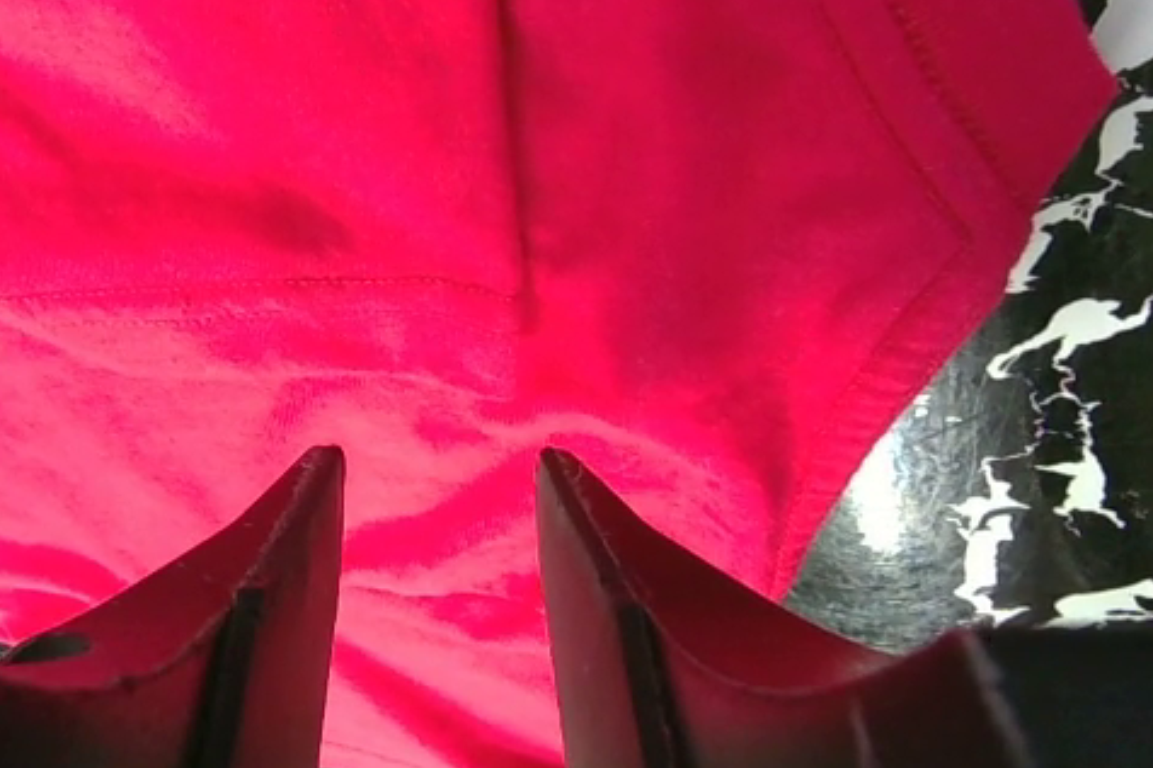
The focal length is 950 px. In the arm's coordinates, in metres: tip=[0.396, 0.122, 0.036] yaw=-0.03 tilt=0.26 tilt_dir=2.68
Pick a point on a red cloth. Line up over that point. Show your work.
Red cloth: pixel (156, 124)
Going straight down, the gripper lands at: (462, 390)
Error right in the picture ~ -0.047 m
Error up in the picture ~ 0.045 m
Picture right, in the arm's axes = (cos(yaw), sin(yaw)) = (cos(-0.03), sin(-0.03)) = (1.000, -0.030)
Picture up, in the arm's axes = (-sin(yaw), cos(yaw)) = (0.030, 1.000)
Move = error right * picture right + error up * picture up = -0.047 * (1.000, -0.030) + 0.045 * (0.030, 1.000) = (-0.046, 0.046) m
Target = tip + move = (0.396, 0.122) + (-0.046, 0.046) = (0.350, 0.168) m
Length of the move = sqrt((-0.046)**2 + 0.046**2) = 0.065 m
Lined up already (within 0.02 m)? 0.065 >= 0.02, so no
